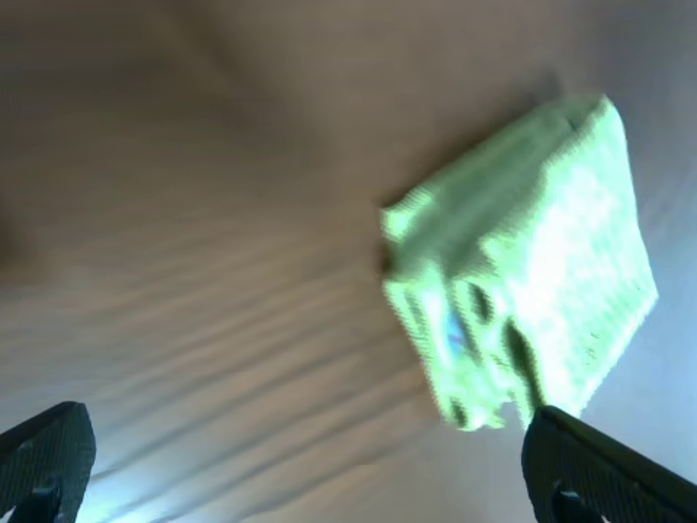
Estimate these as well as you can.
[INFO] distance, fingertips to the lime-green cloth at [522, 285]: 132 millimetres.
